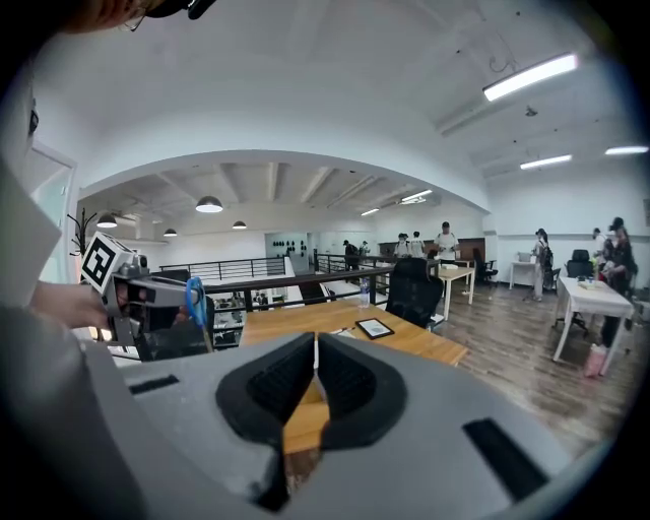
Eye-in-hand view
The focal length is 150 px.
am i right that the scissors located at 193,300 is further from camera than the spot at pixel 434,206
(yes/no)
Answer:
no
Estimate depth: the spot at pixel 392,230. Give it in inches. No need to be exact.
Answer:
237
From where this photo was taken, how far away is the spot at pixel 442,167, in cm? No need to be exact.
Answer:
205
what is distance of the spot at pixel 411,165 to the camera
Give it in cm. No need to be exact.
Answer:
175
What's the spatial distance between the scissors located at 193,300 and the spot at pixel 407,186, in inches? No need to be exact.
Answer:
235
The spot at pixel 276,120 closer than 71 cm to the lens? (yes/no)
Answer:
no
